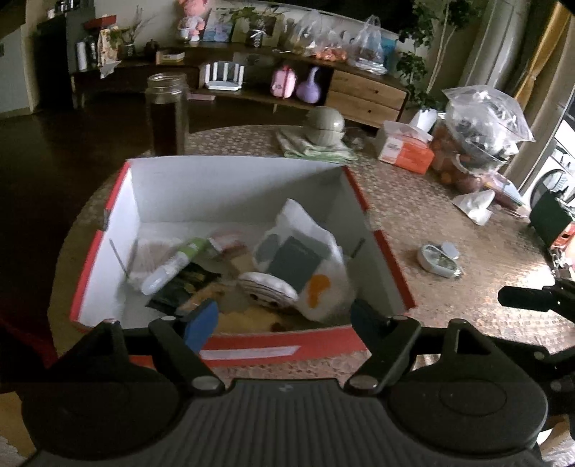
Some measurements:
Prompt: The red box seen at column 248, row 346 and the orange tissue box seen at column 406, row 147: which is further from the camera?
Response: The orange tissue box is further.

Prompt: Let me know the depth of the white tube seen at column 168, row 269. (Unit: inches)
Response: The camera is 10.4in from the white tube seen at column 168, row 269.

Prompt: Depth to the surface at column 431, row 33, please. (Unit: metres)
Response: Depth: 1.153m.

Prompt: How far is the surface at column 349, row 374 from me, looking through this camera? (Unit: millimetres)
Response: Somewhere near 263mm.

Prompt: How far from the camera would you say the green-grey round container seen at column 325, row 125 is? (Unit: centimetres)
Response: Approximately 51.6cm.

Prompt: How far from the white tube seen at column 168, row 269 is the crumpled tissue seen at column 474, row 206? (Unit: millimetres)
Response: About 650mm apart.

